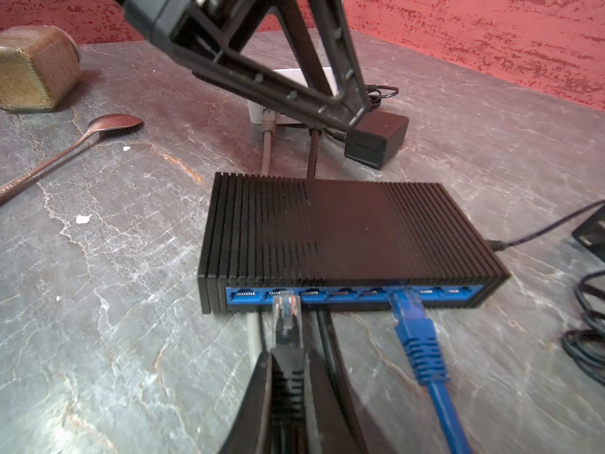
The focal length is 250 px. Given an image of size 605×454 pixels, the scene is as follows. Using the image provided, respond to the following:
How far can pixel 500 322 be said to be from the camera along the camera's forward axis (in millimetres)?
140

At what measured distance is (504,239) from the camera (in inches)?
7.18

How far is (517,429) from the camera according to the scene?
0.109 meters

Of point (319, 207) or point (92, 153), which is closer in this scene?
point (319, 207)

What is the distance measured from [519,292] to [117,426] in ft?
0.667

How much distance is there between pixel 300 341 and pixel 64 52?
0.358 m

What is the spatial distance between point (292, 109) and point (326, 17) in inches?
1.26

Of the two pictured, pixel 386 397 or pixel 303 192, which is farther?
pixel 303 192

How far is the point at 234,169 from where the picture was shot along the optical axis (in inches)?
7.90

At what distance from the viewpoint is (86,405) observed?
9.3cm

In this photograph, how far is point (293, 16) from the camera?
0.129m

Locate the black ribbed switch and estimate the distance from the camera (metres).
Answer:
(349, 232), 0.128 metres

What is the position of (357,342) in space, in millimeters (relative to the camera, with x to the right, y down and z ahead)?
(25, 50, 123)

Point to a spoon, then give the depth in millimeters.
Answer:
(42,165), 169 millimeters

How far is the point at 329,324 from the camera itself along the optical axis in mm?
124

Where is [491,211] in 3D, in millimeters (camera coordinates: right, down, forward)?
(140, -11, 201)

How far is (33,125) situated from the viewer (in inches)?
8.32

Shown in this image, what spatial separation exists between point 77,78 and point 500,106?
52.7cm

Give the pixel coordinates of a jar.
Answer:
(21, 66)

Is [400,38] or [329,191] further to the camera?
[400,38]

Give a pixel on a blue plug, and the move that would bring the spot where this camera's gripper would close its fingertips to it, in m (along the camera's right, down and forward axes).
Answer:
(410, 310), offset (0.054, -0.015, 0.019)
